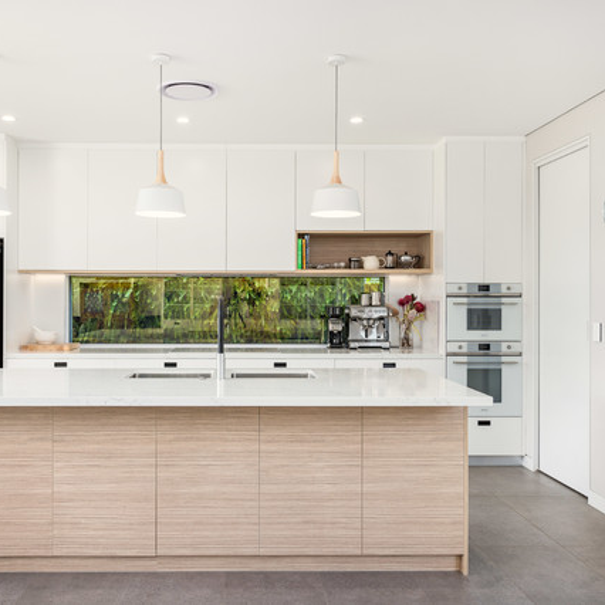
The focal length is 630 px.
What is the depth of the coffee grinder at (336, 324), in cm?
538.3
